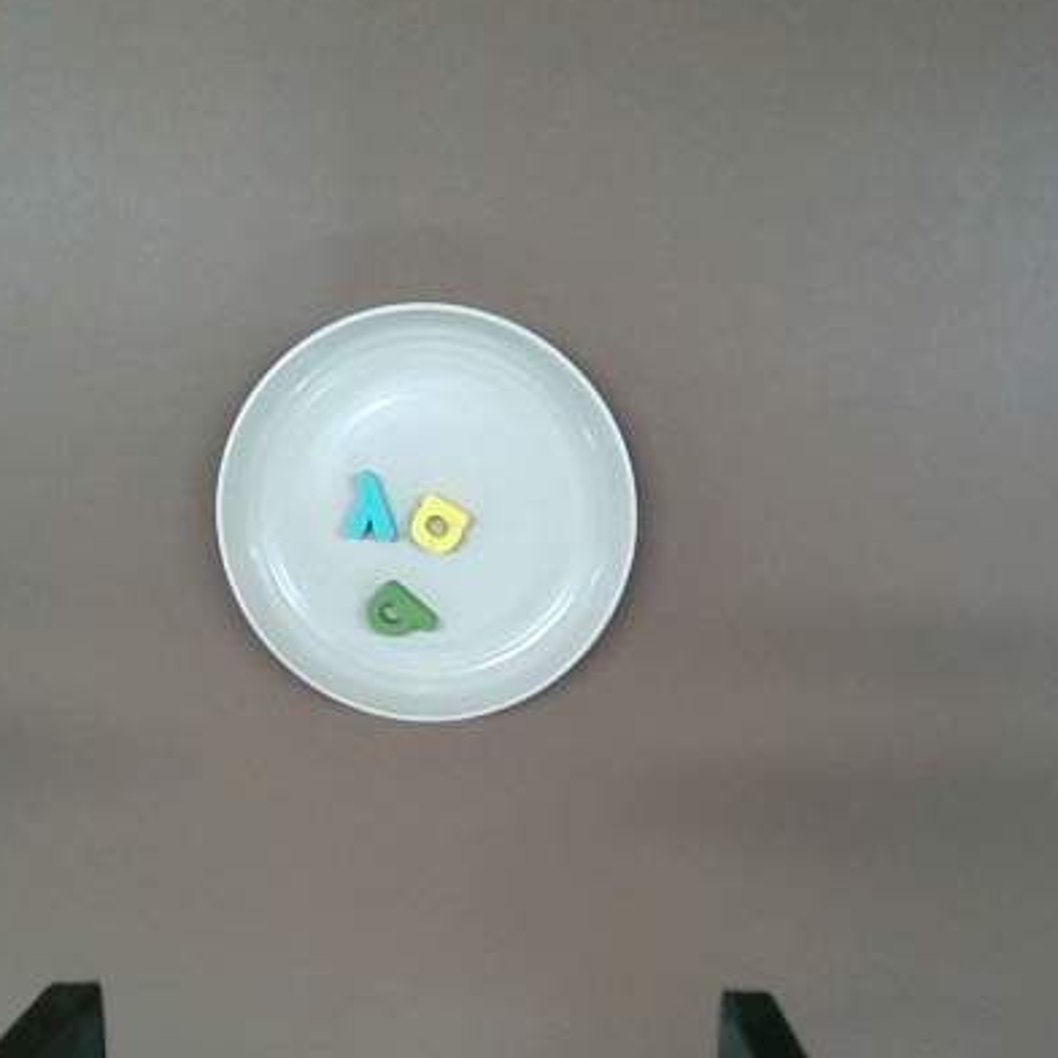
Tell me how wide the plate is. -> I'd put it at 198 mm.
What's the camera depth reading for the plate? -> Around 499 mm.
